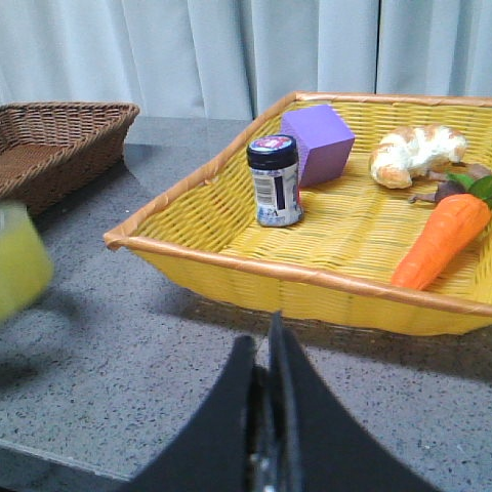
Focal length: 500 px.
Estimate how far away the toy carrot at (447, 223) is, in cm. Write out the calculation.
Physical span ≈ 3.6 cm
Edges: (431, 214), (473, 238)
Apparent span = √((473 − 431)² + (238 − 214)²) = 48 px
Depth = focal length × physical span ÷ apparent span = 500 × 3.6 ÷ 48 = 37.5 cm
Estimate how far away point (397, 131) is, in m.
0.542
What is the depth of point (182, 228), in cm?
43.1
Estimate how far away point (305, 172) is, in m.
0.538
